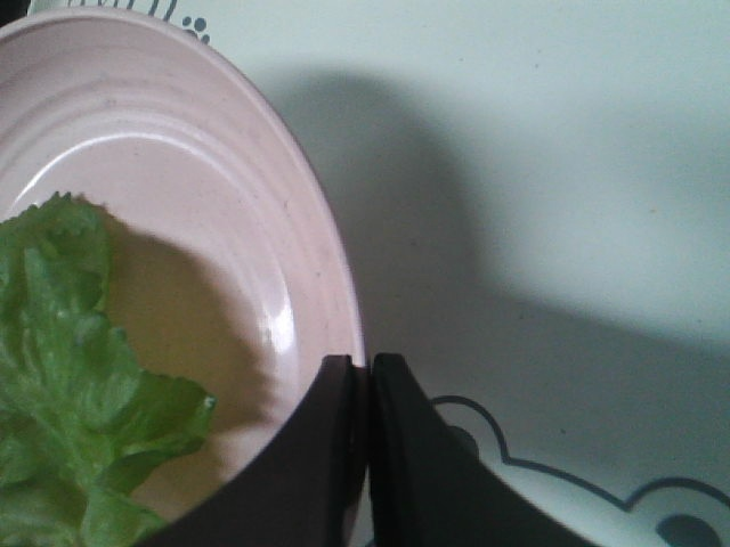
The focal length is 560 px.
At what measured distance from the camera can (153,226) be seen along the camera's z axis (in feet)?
0.570

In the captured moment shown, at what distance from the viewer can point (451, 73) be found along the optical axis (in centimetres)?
20.8

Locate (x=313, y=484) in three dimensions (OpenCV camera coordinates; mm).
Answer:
(-7, 29, 71)

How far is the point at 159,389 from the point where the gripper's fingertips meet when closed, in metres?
0.064

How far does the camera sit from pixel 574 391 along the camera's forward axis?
17.6cm

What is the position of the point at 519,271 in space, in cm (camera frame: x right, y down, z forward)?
(5.1, 0.6, 18.8)

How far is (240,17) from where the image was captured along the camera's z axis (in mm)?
258

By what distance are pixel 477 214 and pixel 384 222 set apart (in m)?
0.035

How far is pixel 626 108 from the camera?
18.1 cm

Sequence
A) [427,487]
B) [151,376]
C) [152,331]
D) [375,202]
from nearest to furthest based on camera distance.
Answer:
[427,487]
[151,376]
[152,331]
[375,202]

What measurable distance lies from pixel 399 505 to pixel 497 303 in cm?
12.9

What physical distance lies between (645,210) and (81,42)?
170 mm

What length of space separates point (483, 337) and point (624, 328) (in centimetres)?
4.3

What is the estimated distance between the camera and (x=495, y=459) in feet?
0.607

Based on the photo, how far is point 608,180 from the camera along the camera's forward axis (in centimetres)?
18.0

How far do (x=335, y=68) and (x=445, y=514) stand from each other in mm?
198

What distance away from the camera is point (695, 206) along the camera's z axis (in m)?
0.169

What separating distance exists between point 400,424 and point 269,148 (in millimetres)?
83

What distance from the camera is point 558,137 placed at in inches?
7.42

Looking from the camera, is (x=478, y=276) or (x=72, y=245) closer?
(x=72, y=245)

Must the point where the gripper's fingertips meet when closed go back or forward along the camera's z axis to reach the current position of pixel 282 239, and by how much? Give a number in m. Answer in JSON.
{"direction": "forward", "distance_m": 0.032}

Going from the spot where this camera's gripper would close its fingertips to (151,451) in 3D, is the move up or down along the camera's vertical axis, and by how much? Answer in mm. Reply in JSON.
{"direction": "down", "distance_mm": 22}

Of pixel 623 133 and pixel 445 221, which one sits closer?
pixel 623 133

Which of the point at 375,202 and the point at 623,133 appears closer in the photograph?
the point at 623,133

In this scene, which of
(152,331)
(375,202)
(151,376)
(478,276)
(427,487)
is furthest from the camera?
(375,202)

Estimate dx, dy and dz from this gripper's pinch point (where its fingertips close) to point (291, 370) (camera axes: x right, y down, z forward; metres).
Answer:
(-0.020, 0.002, 0.033)

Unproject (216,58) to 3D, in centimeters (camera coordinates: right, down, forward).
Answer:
(-3.6, -4.7, 13.6)
